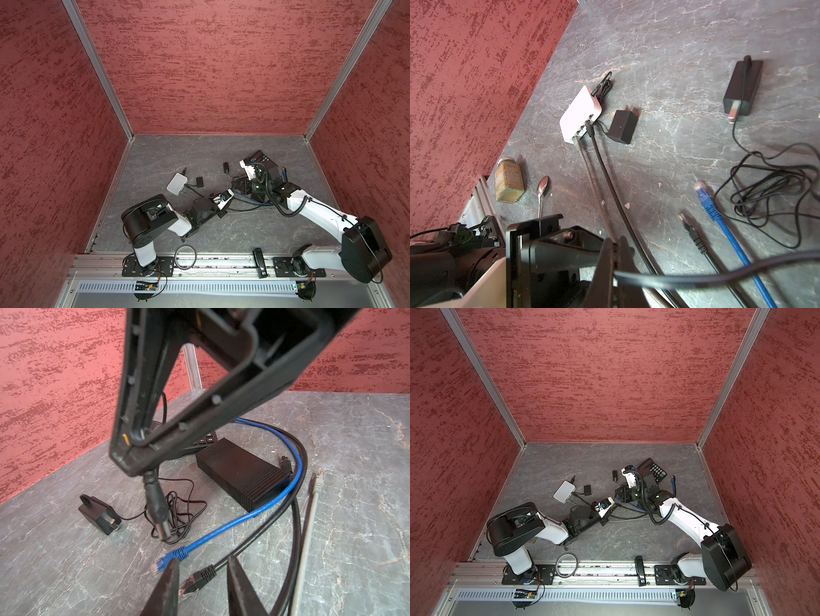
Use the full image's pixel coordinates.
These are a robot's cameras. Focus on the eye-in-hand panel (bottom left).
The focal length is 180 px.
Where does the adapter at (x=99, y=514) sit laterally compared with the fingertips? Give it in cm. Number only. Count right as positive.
-13.8
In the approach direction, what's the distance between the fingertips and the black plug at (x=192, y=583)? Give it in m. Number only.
0.046
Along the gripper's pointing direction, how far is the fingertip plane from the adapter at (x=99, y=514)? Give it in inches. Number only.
5.0
